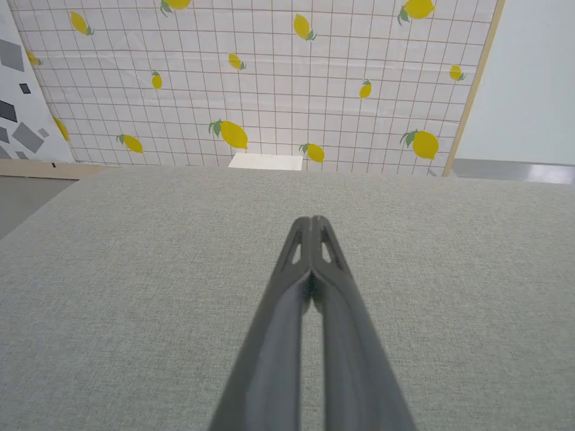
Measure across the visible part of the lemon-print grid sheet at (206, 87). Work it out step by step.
True span ≈ 124.3 cm
Endpoints: (42, 87), (469, 87)
Span in pixels = 469 - 42 = 427 px
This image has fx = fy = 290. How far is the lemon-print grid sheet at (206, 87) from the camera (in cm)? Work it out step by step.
Distance from the camera = focal length * true span / span in pixels = 290 * 124.3 / 427 = 84.4 cm
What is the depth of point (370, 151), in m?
0.92
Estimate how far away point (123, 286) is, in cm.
24.6
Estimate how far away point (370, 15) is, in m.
0.71
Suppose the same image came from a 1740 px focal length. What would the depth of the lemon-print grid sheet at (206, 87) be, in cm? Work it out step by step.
Distance from the camera = focal length * true span / span in pixels = 1740 * 124.3 / 427 = 506.5 cm
